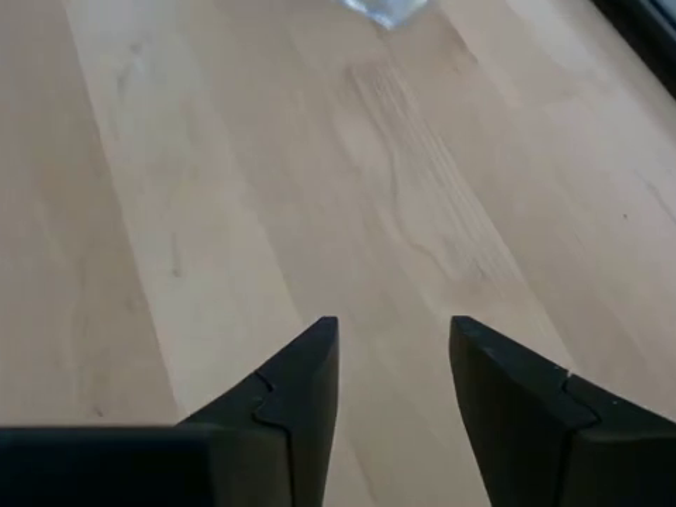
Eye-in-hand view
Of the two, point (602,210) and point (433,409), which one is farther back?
point (602,210)
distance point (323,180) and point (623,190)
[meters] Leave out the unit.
0.151
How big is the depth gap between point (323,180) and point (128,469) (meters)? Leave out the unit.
0.157
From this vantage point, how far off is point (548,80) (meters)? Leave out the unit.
0.248
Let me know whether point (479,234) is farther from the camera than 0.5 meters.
no
